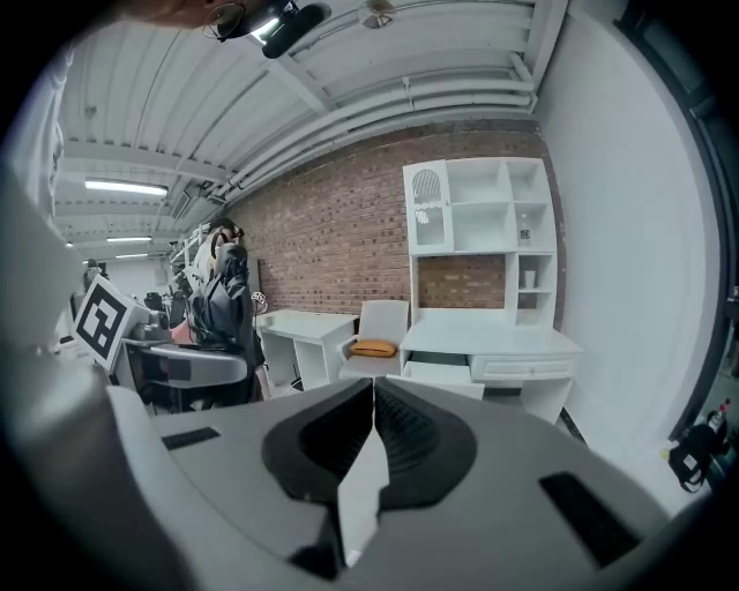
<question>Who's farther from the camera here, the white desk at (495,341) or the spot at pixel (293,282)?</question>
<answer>The spot at pixel (293,282).</answer>
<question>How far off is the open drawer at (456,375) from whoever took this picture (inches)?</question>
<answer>34.4 inches.</answer>
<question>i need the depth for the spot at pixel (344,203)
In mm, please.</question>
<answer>1673 millimetres.</answer>
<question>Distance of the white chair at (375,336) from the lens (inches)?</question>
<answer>61.3 inches.</answer>
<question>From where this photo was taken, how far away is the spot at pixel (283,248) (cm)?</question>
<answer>209.7 centimetres.</answer>
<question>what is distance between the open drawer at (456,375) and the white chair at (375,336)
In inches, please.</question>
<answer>32.0 inches.</answer>
